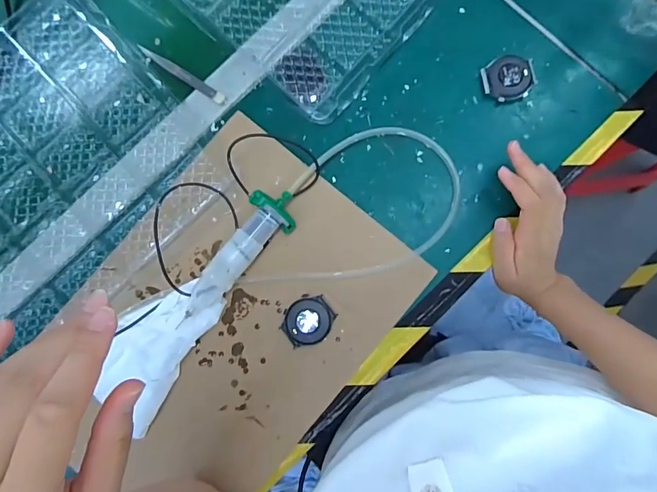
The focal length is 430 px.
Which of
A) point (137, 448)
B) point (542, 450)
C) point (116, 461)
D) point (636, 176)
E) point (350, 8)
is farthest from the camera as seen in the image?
point (636, 176)

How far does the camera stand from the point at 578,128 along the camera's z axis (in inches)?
16.89

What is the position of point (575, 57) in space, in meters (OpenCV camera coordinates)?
(0.251, -0.191, 0.437)

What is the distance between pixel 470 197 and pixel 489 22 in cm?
18.9

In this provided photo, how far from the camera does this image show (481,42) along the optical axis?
0.446m

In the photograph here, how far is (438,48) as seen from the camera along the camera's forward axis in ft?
1.464

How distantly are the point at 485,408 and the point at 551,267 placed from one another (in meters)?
0.216

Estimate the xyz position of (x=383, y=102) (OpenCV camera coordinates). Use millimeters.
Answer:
(57, -148, 444)

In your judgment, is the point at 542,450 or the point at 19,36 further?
the point at 19,36

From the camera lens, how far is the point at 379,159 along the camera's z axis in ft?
1.443

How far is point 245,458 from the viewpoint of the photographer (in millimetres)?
410

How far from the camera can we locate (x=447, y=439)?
262 millimetres

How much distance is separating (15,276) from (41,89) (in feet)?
0.646

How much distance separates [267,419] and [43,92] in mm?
409

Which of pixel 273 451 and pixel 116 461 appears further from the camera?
pixel 273 451

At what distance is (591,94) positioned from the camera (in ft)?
1.412

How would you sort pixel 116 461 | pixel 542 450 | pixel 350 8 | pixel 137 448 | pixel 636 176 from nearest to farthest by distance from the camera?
pixel 116 461
pixel 542 450
pixel 137 448
pixel 350 8
pixel 636 176

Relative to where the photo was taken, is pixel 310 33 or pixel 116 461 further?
pixel 310 33

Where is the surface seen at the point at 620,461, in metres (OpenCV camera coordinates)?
(0.141, 0.104, 0.208)

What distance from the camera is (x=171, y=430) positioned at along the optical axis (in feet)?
1.355

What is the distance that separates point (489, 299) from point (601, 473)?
0.403 meters

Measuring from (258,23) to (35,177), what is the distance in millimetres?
276

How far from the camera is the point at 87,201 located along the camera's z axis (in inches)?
17.34
